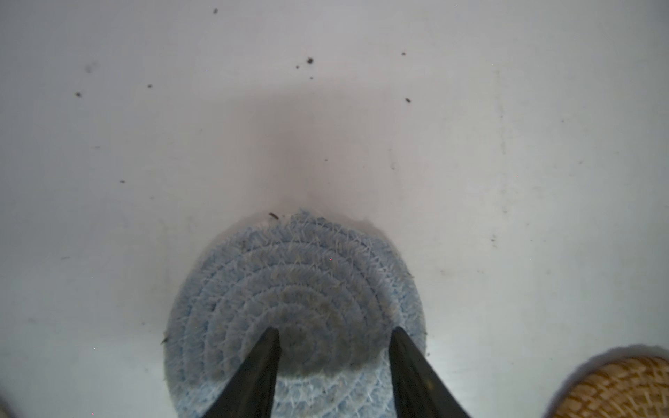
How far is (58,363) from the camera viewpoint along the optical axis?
9.5 cm

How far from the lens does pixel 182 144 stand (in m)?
0.096

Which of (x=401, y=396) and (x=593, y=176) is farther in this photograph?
(x=593, y=176)

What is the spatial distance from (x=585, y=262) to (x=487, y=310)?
0.049 metres

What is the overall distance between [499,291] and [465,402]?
4.9cm

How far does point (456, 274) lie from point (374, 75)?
0.289ft

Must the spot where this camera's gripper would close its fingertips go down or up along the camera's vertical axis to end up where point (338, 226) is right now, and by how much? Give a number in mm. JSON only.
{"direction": "up", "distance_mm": 42}

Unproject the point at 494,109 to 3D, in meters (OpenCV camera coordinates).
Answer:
(0.070, -0.039, 0.102)

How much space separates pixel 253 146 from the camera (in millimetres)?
98

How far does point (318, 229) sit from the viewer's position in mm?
95

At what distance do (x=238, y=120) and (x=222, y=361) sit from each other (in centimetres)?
9.1

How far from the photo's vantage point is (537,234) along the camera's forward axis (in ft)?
0.340

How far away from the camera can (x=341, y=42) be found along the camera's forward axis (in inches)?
3.87

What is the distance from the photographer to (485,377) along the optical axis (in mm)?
104

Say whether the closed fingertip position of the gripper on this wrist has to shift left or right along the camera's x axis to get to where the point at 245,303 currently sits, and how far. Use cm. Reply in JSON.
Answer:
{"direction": "left", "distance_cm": 3.5}

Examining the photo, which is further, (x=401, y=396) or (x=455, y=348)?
(x=455, y=348)

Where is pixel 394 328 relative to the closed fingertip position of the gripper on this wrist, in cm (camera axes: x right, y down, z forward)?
(2.6, -0.2, 0.3)

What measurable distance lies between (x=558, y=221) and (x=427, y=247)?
0.197 feet

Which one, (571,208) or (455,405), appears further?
(571,208)

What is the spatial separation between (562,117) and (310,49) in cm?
11.4

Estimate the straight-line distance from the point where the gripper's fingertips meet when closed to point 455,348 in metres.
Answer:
0.055

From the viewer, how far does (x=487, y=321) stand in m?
0.104

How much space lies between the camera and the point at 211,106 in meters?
0.096

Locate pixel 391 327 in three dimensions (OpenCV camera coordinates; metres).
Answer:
(0.024, 0.046, 0.095)

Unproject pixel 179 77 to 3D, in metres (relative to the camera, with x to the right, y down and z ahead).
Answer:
(-0.062, -0.048, 0.095)

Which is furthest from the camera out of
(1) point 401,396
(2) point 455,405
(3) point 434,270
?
(3) point 434,270

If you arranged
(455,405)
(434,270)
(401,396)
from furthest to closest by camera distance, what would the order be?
(434,270)
(401,396)
(455,405)
